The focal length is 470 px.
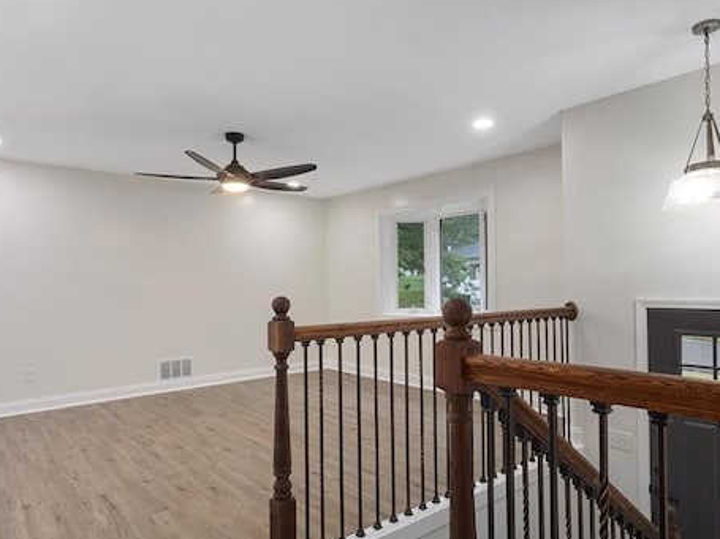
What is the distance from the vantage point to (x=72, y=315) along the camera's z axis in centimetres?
507

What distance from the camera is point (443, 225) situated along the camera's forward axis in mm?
5718

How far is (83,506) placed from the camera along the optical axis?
2.68m

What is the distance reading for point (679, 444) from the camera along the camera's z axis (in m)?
2.77

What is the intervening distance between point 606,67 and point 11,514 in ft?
13.9

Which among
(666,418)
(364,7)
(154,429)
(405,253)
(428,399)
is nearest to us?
(666,418)

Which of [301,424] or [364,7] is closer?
[364,7]

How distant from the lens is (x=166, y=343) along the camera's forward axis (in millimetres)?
5615

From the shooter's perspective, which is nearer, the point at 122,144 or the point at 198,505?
the point at 198,505

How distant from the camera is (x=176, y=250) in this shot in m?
5.74

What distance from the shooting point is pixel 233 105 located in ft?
11.3

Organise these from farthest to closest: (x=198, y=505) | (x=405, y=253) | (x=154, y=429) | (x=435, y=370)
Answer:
1. (x=405, y=253)
2. (x=154, y=429)
3. (x=198, y=505)
4. (x=435, y=370)

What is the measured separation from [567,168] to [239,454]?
3237mm

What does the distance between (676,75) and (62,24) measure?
3.48 metres

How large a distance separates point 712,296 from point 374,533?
2.37 m

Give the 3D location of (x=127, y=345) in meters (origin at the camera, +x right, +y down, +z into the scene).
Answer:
(-2.59, 0.86, 5.36)

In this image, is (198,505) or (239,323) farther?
(239,323)

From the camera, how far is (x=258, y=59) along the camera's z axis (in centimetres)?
275

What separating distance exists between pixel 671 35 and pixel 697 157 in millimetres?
779

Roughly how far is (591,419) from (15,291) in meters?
5.35

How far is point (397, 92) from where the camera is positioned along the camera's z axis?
3210mm

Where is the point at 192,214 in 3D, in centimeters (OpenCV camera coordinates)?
(-204, -67, 587)

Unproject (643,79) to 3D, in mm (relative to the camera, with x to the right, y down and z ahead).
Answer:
(1822, -1216, 2947)
